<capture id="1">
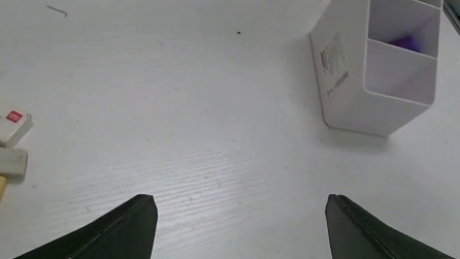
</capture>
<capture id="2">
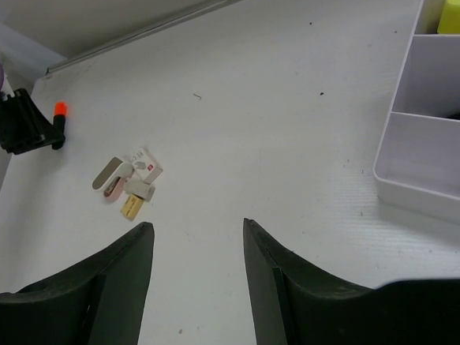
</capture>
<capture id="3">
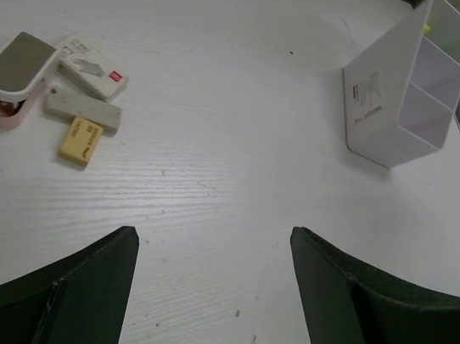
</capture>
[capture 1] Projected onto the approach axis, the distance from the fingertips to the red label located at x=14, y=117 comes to 13.1 centimetres.
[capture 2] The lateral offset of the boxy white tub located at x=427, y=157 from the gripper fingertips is 19.2 centimetres right.
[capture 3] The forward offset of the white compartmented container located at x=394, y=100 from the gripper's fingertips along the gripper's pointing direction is 24.1 centimetres.
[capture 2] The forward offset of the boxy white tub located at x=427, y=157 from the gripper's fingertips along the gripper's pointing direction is 10.7 centimetres.
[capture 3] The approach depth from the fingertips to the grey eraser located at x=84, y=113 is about 12.7 centimetres.
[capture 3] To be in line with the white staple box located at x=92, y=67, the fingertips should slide 10.0 centimetres left.
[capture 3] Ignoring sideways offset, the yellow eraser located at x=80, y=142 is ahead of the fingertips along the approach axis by 10.4 centimetres.
